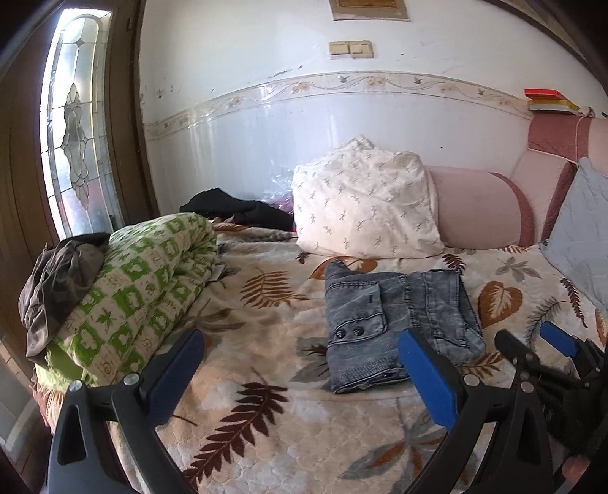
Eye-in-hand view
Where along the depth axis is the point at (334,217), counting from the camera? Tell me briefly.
About 552 millimetres.
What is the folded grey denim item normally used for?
Wearing as clothing
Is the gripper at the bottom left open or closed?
Open
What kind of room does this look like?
A bedroom
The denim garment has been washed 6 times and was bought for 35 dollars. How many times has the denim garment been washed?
The denim garment has been washed 6 times.
